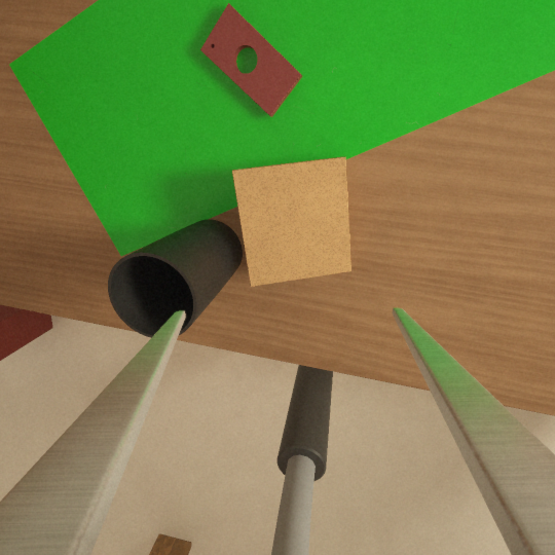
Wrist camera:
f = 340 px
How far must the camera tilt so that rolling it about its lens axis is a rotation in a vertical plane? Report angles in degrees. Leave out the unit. 66
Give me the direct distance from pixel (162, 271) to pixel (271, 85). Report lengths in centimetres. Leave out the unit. 27.2
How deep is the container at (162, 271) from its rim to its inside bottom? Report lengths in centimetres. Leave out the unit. 16.6
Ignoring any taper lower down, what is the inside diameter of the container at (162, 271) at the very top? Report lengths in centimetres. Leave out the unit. 9.2
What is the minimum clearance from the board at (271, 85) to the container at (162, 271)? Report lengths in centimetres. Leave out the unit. 15.7
